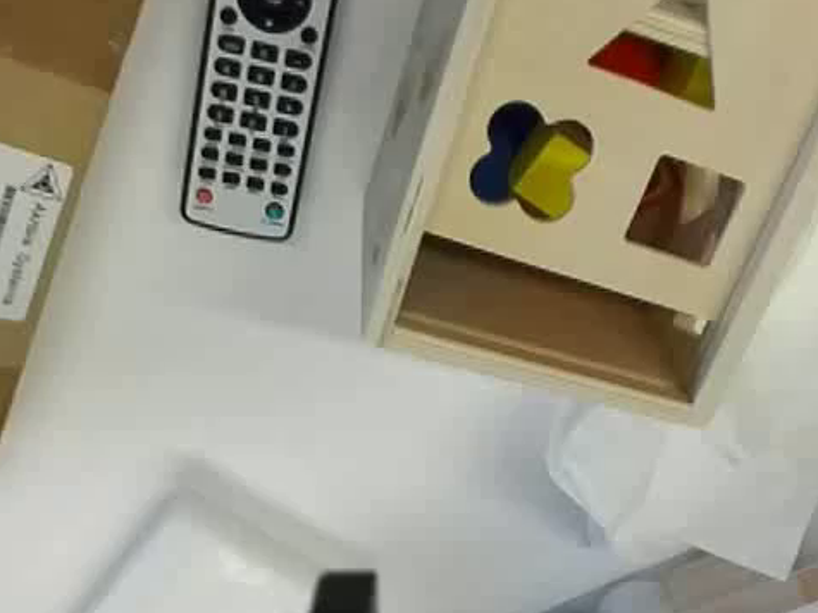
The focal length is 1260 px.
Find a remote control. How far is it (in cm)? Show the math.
Pixel: (233, 155)
Opposite edges: (206, 25), (326, 48)
Size in pixels = √((326 - 206)² + (48 - 25)²) = 122 px
True size ≈ 5.0 cm
Distance = focal length · true size / size in pixels = 1260 · 5.0 / 122 = 51.6 cm
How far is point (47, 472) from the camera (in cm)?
64.6
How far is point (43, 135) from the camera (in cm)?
50.6
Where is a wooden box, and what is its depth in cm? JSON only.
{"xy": [715, 147], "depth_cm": 44.3}
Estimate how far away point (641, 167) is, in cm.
44.3
